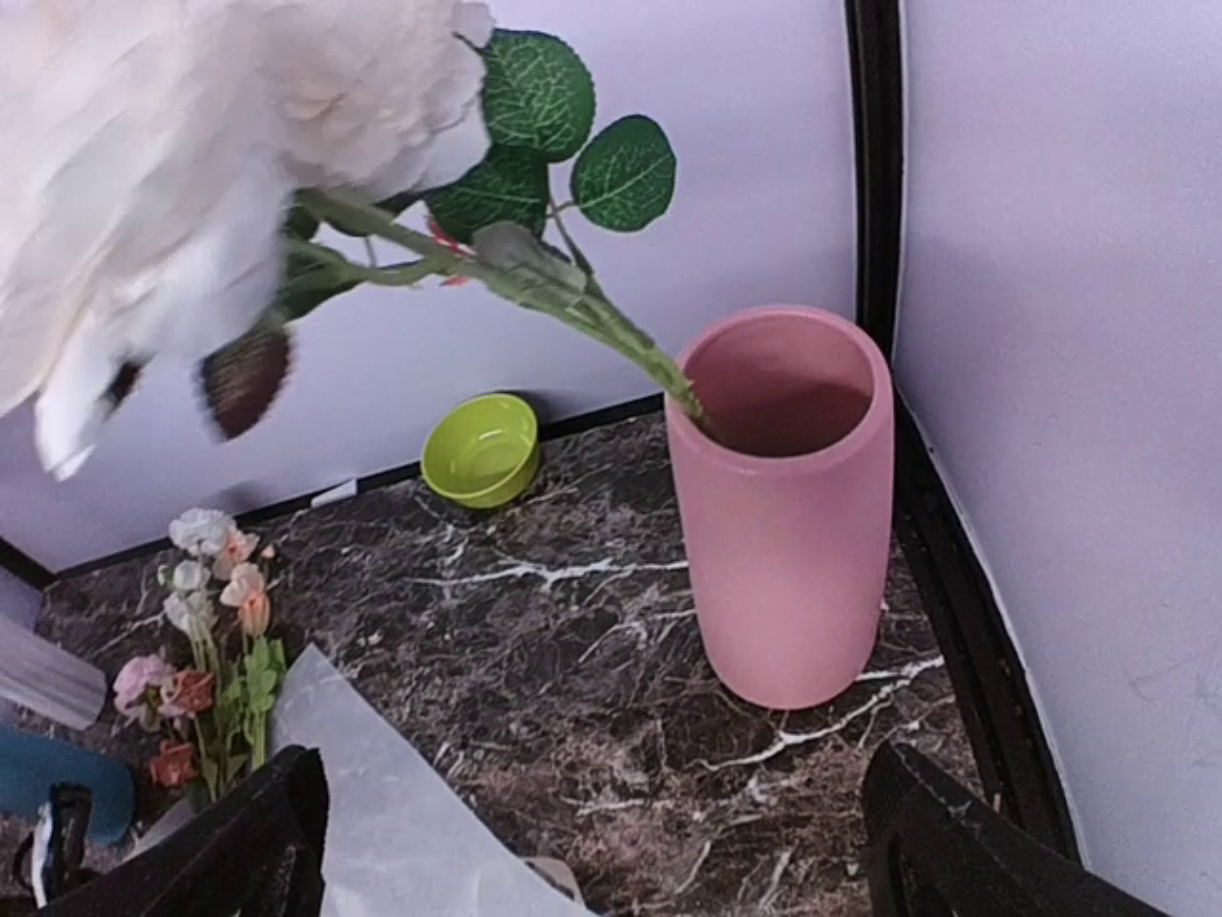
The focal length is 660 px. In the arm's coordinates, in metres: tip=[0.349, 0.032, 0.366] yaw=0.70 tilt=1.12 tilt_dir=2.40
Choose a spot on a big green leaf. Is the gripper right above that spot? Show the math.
Big green leaf: at (621, 182)
Where the gripper would land: (736, 859)
Offset right in the picture ≈ 0.012 m (as if seen from straight overhead; perspective puts the point's pixel left of the landing spot)
Offset up in the picture ≈ 0.145 m
Picture right, in the arm's axes = (cos(yaw), sin(yaw)) = (cos(0.70), sin(0.70)) = (0.765, 0.644)
Picture up, in the arm's axes = (-sin(yaw), cos(yaw)) = (-0.644, 0.765)
Move = offset right × picture right + offset up × picture up = 0.012 × (0.765, 0.644) + 0.145 × (-0.644, 0.765) = (-0.084, 0.119) m
Goal = tip + move = (0.349, 0.032) + (-0.084, 0.119) = (0.265, 0.151) m
Distance to move = √((-0.084)² + 0.119²) = 0.146 m
Lined up (within 0.02 m)? 0.146 ≥ 0.02, so no
